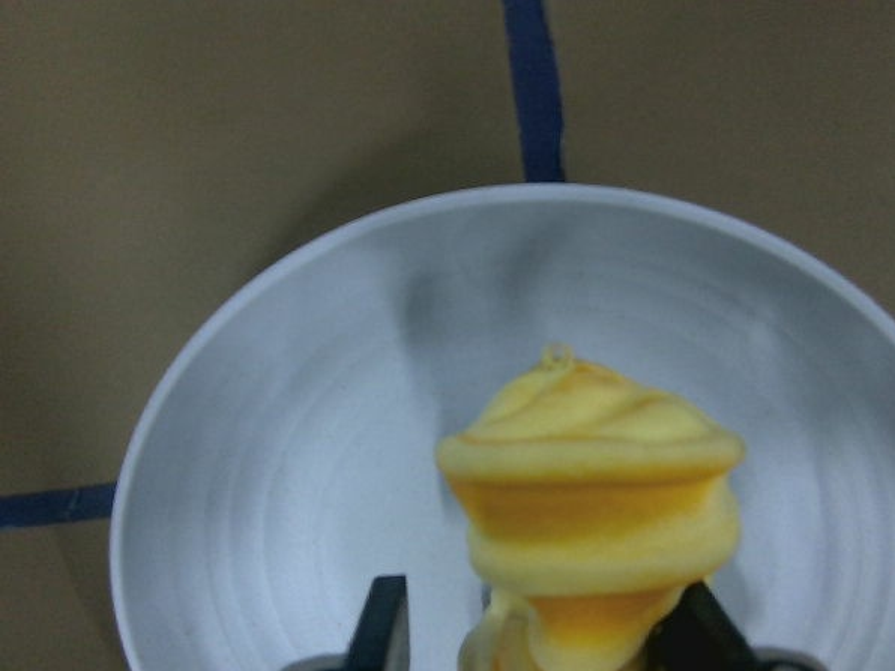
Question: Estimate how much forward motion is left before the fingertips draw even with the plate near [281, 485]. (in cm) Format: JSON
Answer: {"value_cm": 2.1}

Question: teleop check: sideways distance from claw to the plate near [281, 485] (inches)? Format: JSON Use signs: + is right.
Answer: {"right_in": -2.5}

